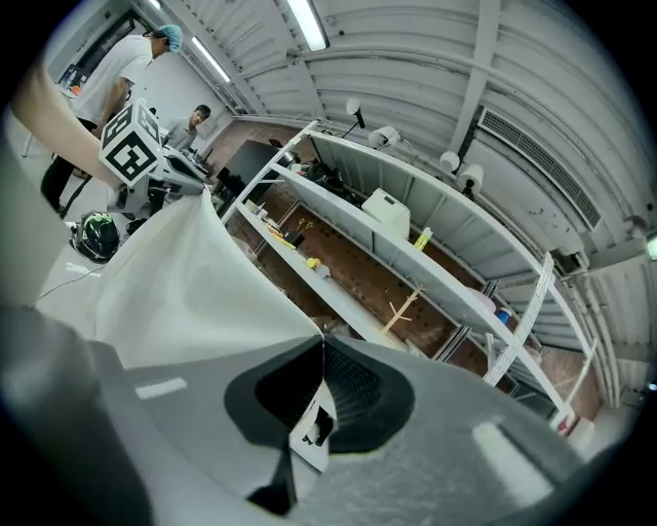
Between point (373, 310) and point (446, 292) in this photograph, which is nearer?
point (446, 292)

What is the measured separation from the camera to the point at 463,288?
54.4 centimetres

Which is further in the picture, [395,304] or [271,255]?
[271,255]

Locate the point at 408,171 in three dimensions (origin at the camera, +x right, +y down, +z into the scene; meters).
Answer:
(0.460, -0.497, 0.741)

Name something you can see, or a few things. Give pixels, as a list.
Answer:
- small label (313, 426)
- shirt (176, 278)

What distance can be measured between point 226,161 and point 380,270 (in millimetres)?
3449

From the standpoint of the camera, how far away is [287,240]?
108.1cm

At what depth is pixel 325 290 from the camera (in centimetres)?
73.4

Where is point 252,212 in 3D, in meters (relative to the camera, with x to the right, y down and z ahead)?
(-0.558, -0.360, 1.084)

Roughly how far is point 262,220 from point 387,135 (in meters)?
1.09

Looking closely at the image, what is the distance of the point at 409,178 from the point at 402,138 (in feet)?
1.08

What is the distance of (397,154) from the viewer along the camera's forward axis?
1.44m

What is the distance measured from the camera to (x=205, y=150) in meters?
3.16

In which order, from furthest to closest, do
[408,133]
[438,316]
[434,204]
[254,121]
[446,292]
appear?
[254,121] > [408,133] > [438,316] > [434,204] > [446,292]

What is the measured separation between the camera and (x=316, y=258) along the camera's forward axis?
1.50 metres

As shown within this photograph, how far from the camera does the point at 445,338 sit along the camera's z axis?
3.312 ft

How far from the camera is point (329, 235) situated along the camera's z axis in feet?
4.96

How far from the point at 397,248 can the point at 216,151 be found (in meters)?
4.55
